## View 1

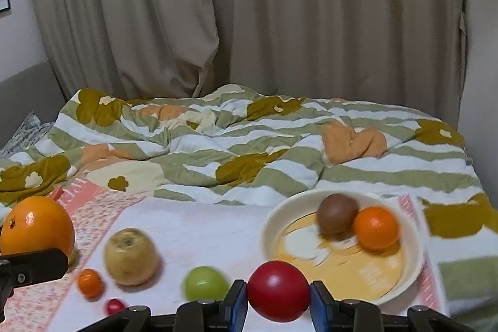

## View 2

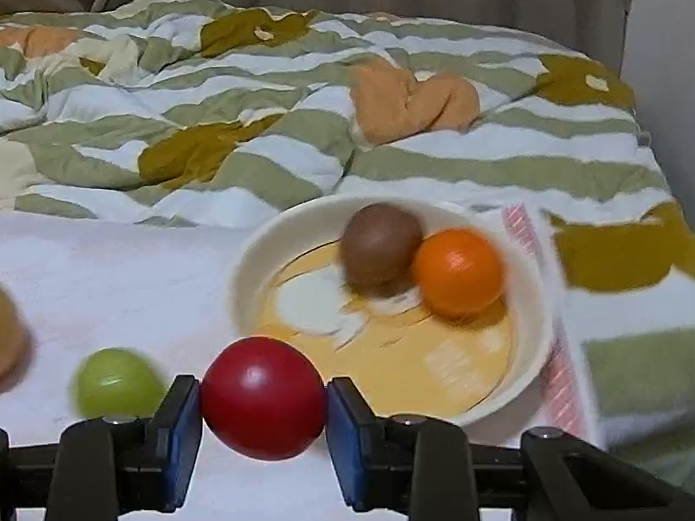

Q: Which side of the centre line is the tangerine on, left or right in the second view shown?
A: Right
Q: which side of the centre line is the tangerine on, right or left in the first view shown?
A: Right
